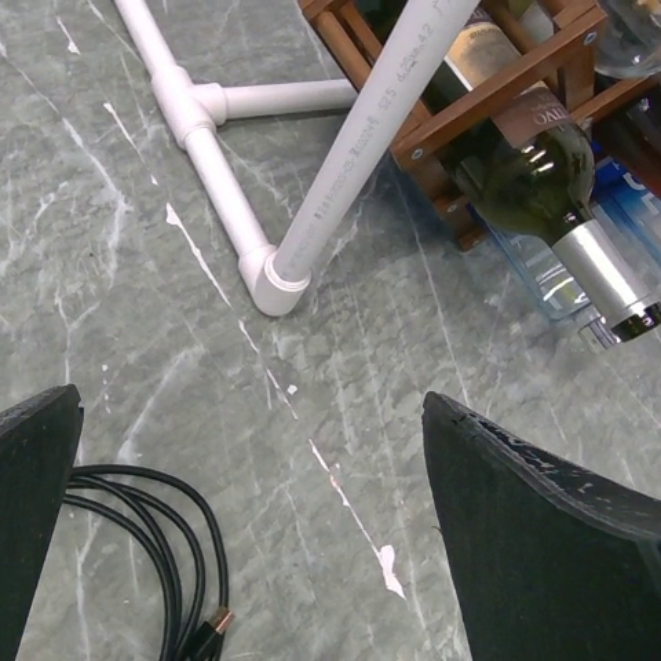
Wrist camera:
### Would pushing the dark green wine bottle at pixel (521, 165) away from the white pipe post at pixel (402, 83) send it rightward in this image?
Yes.

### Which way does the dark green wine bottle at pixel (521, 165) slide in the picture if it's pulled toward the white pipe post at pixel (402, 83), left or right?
Left.

